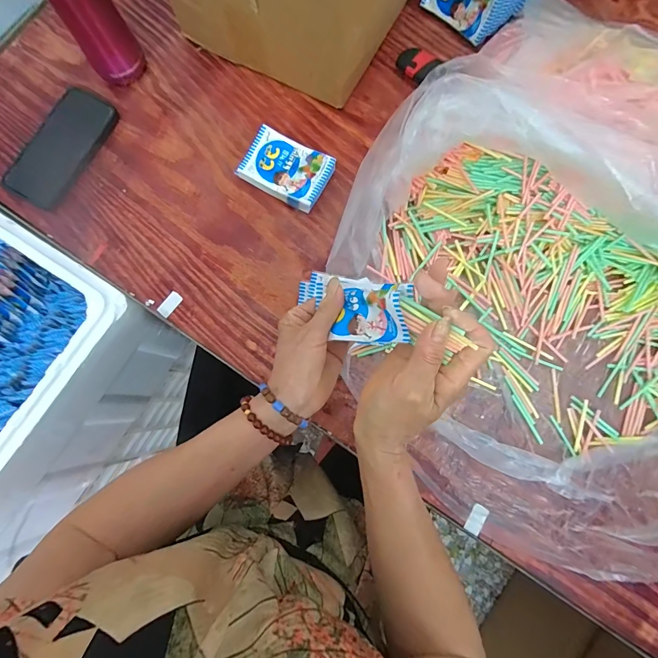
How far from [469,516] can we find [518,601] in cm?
70.2

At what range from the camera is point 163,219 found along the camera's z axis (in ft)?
1.59

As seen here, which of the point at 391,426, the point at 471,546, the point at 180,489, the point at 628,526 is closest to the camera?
the point at 391,426

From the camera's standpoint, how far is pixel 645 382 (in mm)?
429

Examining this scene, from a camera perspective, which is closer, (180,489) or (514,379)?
(180,489)

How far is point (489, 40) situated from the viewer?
1.615 ft

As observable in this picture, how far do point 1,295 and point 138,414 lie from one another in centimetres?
26.2

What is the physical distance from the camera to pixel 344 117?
1.659ft

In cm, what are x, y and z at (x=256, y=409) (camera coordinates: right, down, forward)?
(-6.5, 7.2, 33.4)

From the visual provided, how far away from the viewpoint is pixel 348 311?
34.3 centimetres

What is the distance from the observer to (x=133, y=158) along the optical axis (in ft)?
1.66

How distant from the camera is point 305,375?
0.33m

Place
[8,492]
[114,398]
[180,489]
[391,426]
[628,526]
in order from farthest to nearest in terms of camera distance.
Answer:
[114,398] > [8,492] > [628,526] > [180,489] > [391,426]

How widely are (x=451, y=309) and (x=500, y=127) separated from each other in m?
0.22

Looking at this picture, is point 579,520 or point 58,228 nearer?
point 579,520

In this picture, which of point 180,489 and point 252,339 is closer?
point 180,489

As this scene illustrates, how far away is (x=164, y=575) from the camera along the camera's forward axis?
0.24 metres

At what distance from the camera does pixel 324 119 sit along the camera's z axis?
50.5 cm

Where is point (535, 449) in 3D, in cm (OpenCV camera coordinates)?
(23.3, 13.6, 42.1)

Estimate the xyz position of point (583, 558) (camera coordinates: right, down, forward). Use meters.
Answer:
(0.256, 0.230, 0.376)

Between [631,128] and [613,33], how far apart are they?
0.558ft

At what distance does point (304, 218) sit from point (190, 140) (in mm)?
195

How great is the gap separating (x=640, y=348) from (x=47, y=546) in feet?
2.05
